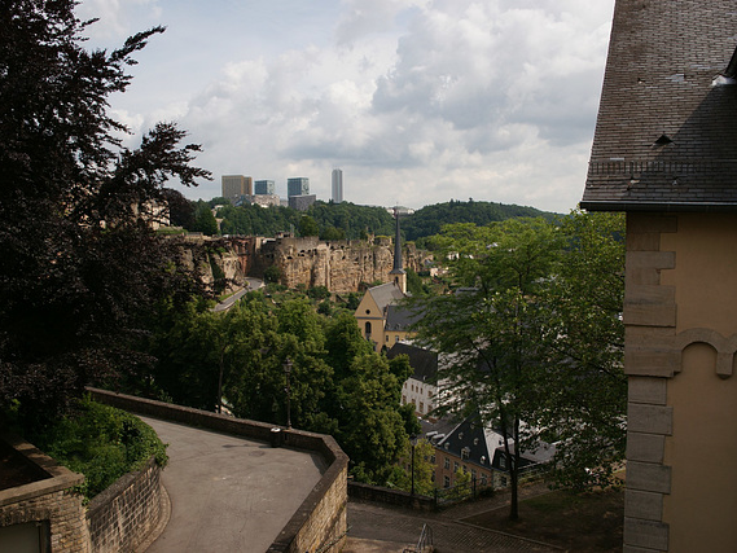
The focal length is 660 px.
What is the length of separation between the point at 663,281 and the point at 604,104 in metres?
2.08

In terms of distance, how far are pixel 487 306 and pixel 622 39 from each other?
372 inches

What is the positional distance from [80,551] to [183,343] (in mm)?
20791

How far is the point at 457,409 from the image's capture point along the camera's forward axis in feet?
60.2

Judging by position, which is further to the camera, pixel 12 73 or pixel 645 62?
pixel 12 73

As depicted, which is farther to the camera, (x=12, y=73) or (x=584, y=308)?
(x=584, y=308)

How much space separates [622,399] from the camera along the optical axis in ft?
37.8

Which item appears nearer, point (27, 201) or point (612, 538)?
point (27, 201)

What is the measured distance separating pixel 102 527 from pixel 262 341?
18786mm

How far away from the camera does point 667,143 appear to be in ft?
20.0

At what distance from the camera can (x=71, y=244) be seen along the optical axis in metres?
9.97

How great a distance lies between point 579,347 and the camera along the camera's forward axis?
40.0 ft

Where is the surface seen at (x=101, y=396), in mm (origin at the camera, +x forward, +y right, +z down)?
(22453, -9021, 4079)

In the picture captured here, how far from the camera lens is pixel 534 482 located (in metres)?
20.6

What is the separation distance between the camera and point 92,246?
34.3ft

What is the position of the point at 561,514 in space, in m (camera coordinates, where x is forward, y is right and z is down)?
(16.72, 4.96, 6.12)

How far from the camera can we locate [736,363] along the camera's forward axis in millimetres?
5719

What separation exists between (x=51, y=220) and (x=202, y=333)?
2022cm

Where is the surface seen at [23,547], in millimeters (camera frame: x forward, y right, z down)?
(8805, -4554, 3582)

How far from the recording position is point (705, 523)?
5827 mm

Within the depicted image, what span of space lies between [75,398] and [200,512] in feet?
12.6

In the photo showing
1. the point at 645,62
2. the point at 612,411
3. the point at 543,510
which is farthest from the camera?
the point at 543,510

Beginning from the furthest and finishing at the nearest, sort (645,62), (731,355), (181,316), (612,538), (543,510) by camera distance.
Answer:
(181,316) > (543,510) > (612,538) > (645,62) > (731,355)
